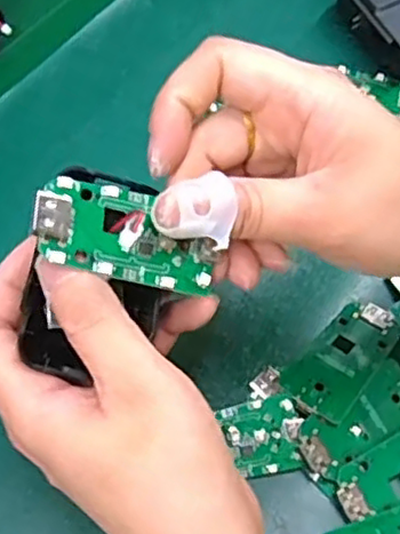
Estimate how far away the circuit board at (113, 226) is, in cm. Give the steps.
Endpoints: (34, 206), (216, 257)
True size: about 6.2 cm
Size in pixels = sqrt((216 - 34)^2 + (257 - 206)^2) = 189 px
Focal length: about 710 px
Depth = focal length * true size / size in pixels = 710 * 6.2 / 189 = 23.3 cm
